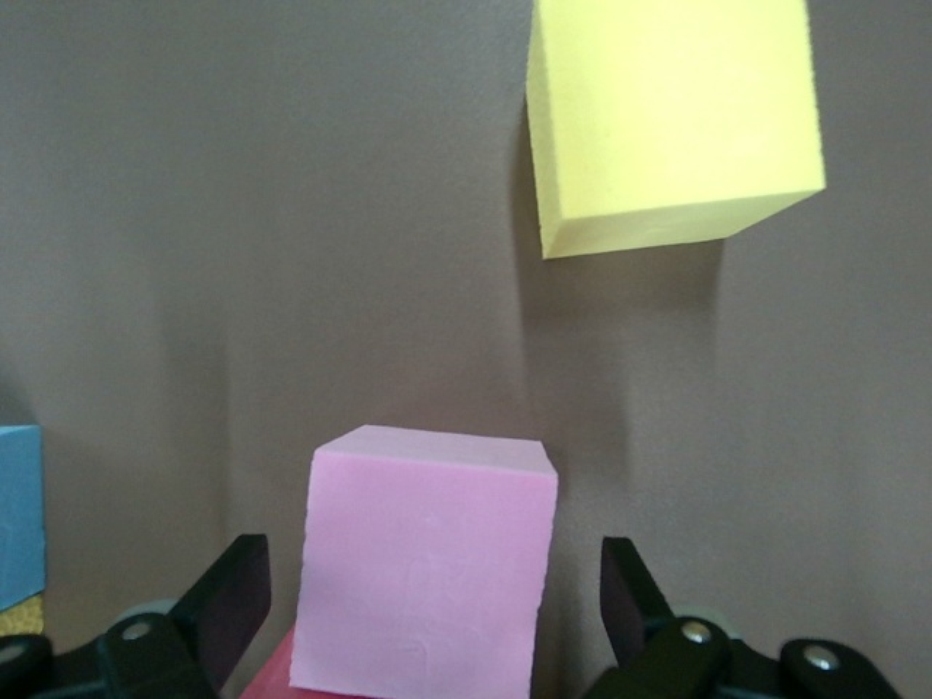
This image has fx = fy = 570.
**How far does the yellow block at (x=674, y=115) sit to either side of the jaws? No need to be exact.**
Probably 6cm right.

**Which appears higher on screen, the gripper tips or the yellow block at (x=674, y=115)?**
The yellow block at (x=674, y=115) is higher in the camera image.

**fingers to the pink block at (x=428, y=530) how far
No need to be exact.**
roughly 4cm

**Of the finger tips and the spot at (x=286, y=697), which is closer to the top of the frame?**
The finger tips are nearer the top of the frame than the spot at (x=286, y=697).

